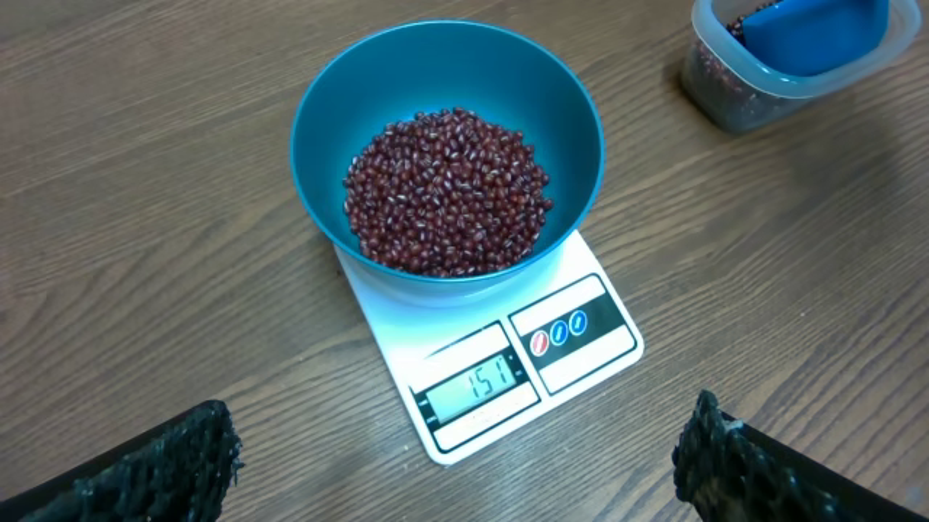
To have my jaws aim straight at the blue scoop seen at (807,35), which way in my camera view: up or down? up
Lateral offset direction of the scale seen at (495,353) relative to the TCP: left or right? right
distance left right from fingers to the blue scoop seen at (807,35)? right by 9.6 in
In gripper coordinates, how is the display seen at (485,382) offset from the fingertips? right by 0.5 in; down by 4.7 in; forward by 6.1 in
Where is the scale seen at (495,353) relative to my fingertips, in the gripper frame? right by 0.7 in; down by 4.2 in; forward by 6.6 in
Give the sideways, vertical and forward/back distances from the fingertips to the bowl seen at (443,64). left by 0.6 in; up by 2.1 in; forward by 10.1 in
